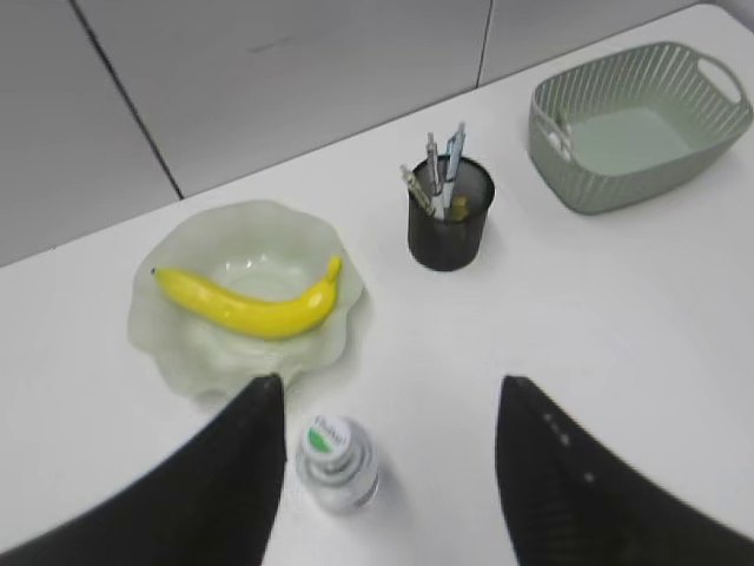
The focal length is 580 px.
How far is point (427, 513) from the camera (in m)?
0.499
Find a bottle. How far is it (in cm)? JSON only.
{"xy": [336, 464], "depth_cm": 36.9}
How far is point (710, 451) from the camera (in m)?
0.518
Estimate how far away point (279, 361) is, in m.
0.560
